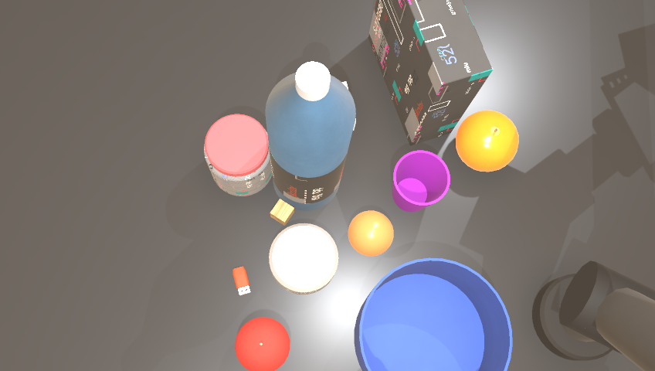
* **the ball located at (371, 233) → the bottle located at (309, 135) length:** 22 cm
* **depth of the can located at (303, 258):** 80 cm
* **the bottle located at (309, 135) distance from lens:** 61 cm
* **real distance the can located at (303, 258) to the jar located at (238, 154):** 15 cm
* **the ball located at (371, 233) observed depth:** 79 cm
